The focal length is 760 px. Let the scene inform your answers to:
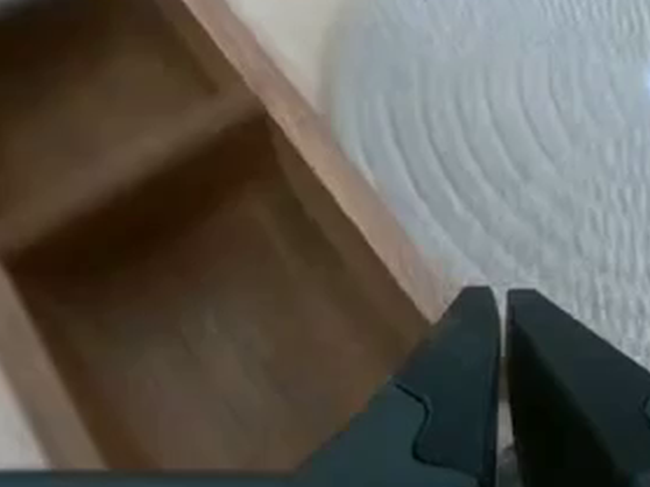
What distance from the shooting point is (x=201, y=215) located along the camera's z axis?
199mm

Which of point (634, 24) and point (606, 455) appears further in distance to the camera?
point (634, 24)

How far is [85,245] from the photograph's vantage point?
18.0cm

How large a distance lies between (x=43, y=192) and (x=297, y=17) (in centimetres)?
9.2

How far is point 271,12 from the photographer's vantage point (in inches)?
9.57

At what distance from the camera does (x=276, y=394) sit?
7.43 inches

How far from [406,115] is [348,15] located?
4.1 centimetres

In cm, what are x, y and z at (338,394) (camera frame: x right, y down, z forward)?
(0.4, 3.6, 18.7)

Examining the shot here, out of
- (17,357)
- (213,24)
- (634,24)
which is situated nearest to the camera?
(17,357)

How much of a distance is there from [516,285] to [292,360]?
5.9 centimetres

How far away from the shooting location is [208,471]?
0.184 meters

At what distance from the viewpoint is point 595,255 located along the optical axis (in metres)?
0.192

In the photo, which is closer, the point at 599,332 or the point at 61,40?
the point at 599,332

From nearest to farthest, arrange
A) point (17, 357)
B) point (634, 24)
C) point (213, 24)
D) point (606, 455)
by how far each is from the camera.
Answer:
point (606, 455) → point (17, 357) → point (213, 24) → point (634, 24)

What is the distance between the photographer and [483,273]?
194 mm

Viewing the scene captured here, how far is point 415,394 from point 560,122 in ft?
0.512

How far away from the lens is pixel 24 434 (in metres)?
0.198

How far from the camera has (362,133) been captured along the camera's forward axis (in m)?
0.214

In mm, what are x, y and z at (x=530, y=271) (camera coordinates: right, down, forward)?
(53, 7, 192)

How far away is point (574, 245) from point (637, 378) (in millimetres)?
125

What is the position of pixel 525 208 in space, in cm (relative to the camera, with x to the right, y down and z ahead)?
(5.4, -0.9, 20.0)

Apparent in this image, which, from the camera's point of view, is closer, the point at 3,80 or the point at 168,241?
the point at 168,241

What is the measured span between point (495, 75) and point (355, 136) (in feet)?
0.150
